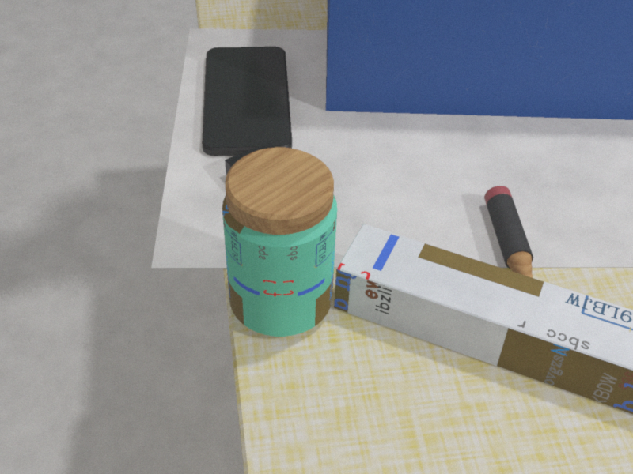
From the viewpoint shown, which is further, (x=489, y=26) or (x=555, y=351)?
(x=489, y=26)

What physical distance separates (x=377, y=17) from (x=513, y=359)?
0.275 meters

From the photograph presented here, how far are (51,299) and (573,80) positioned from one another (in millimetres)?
949

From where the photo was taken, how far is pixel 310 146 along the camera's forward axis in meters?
0.633

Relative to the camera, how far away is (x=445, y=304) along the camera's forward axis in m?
0.474

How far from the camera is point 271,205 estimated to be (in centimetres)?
43.3

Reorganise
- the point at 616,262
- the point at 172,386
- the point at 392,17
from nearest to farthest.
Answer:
the point at 616,262, the point at 392,17, the point at 172,386

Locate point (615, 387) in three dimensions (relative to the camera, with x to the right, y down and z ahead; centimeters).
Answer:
(16.7, 8.4, 45.9)

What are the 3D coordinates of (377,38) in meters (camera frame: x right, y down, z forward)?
(0.046, -0.150, 0.618)

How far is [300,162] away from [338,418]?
0.146 metres

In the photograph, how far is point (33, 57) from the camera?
5.931 ft

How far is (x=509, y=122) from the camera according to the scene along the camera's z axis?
0.662 m

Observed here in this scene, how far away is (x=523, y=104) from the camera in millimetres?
658

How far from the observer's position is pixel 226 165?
0.597 m

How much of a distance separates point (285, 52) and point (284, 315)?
312 mm

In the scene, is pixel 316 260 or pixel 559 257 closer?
pixel 316 260

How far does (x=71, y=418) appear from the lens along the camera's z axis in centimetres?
116.4

